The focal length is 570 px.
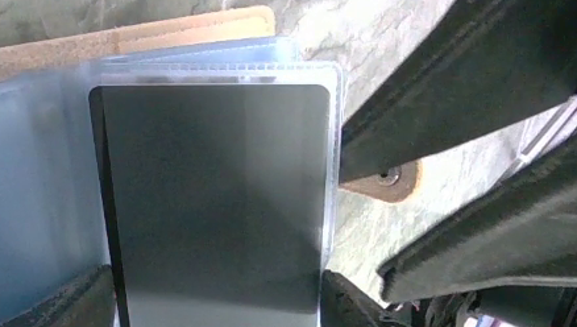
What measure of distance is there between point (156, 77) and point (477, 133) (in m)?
0.09

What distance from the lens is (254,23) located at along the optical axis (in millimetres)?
175

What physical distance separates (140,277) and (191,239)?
0.02 m

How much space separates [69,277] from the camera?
134mm

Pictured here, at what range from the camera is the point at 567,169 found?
10.5cm

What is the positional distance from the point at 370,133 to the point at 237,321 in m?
0.06

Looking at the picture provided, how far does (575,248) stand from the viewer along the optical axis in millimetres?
129

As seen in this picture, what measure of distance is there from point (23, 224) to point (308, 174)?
6.5cm

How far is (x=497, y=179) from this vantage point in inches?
17.29

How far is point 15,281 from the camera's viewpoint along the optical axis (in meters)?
0.12

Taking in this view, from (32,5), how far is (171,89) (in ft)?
0.11

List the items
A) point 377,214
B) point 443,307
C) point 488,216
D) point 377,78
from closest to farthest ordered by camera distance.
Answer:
point 488,216
point 377,78
point 377,214
point 443,307

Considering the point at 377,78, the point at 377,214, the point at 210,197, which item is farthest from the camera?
the point at 377,214

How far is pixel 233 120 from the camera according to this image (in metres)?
0.13

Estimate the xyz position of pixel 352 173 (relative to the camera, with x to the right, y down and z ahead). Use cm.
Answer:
(1.6, 0.3, 14.6)

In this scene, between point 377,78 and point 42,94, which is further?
point 377,78

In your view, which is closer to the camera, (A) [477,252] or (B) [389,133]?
(A) [477,252]

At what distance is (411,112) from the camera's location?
0.449ft

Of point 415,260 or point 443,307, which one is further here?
point 443,307

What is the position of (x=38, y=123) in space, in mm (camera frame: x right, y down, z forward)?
(-55, -9, 122)

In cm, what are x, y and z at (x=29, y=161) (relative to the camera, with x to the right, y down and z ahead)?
(-5.7, -0.1, 12.1)

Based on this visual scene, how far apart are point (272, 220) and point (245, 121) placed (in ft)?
0.08

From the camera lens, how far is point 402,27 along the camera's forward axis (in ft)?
0.83
